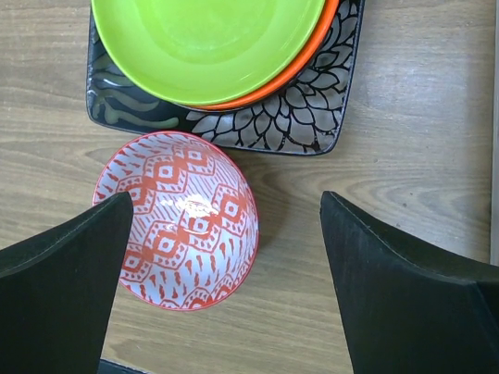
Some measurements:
Query: Farther from the gripper's fingertips: the red-patterned bowl at pixel [183, 222] or the black square floral plate at pixel [312, 110]?
Result: red-patterned bowl
Query: Imagine someone sliding the red-patterned bowl at pixel [183, 222] over to the orange plate at pixel [334, 4]. Right or left, in the image?
Result: right
Query: From the camera's view, to reach the lime-green plate at pixel [209, 4], which way must the orange plate at pixel [334, 4] travel horizontally?
Result: left
